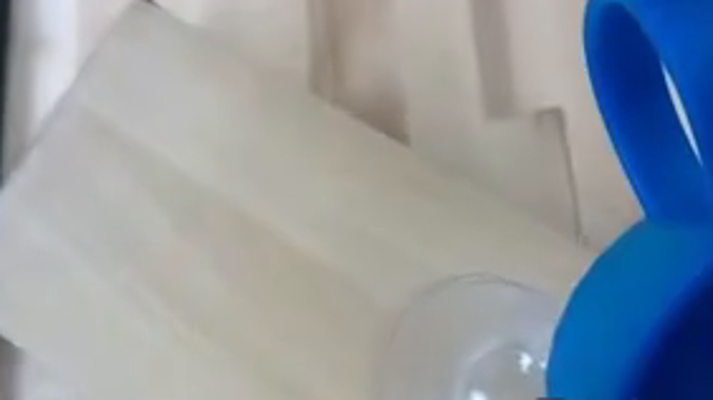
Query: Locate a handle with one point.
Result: x=686, y=72
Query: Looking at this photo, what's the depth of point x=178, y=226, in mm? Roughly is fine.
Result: 454 mm
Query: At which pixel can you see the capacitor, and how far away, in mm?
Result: can't see any capacitor
